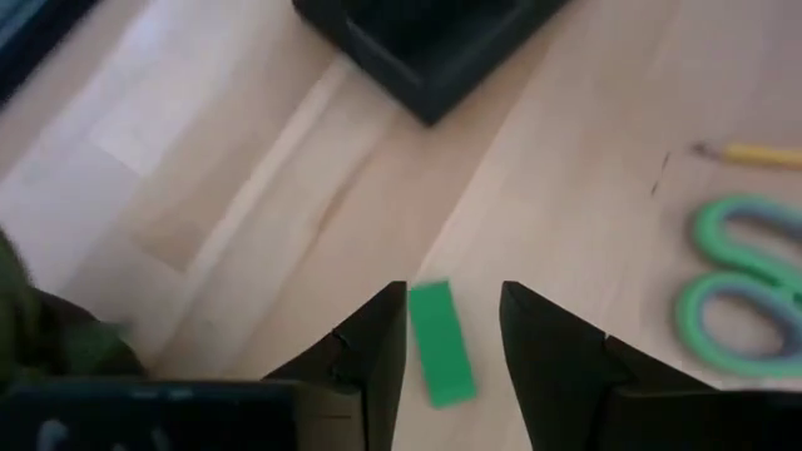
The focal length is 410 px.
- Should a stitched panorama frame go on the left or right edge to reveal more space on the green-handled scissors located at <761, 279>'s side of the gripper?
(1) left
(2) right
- 2
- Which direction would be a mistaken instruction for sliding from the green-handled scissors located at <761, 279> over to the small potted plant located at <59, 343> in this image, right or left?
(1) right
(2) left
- 1
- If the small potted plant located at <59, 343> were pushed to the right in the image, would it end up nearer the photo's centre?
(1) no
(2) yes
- 2
